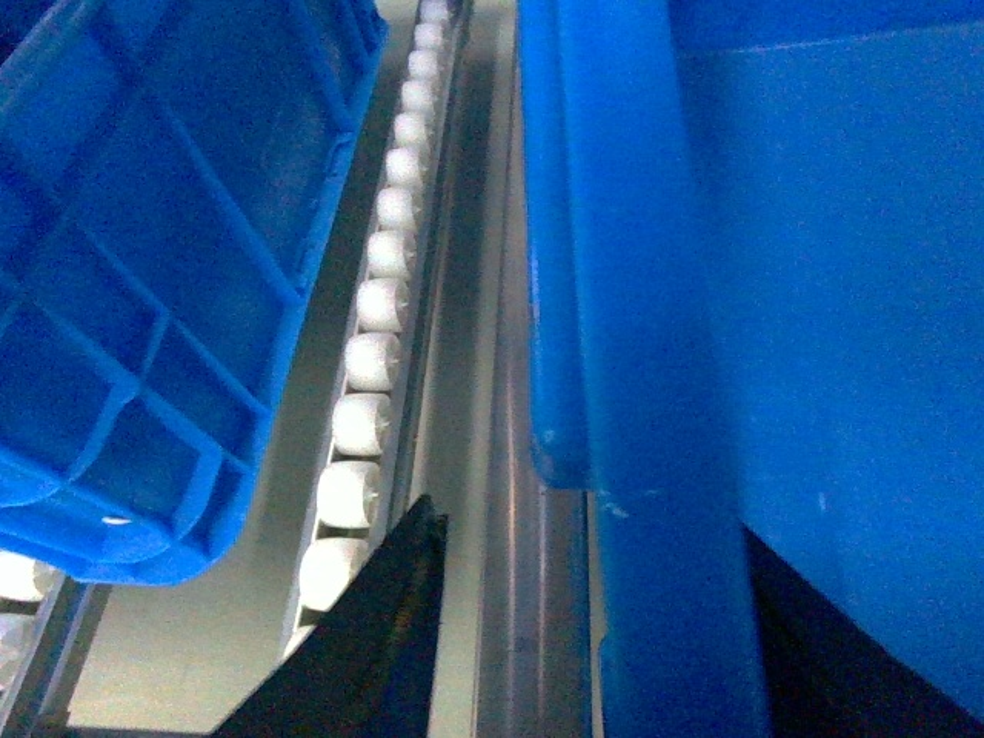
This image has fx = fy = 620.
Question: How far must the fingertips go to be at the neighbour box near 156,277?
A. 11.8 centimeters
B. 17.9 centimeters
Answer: B

